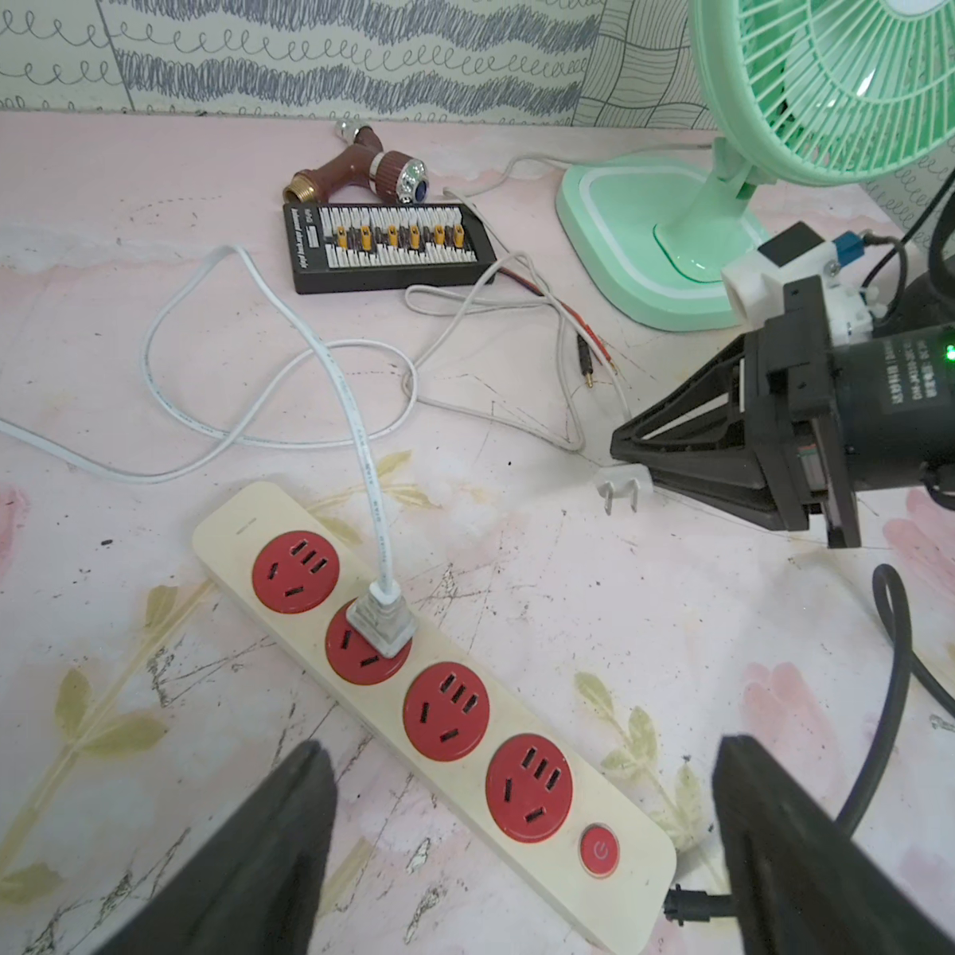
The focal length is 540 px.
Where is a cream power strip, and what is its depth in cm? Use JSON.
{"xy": [606, 889], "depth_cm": 21.2}
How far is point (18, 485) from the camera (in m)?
0.265
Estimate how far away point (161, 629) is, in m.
0.248
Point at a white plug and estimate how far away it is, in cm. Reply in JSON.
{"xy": [382, 622], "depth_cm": 21.8}
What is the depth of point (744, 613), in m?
0.321
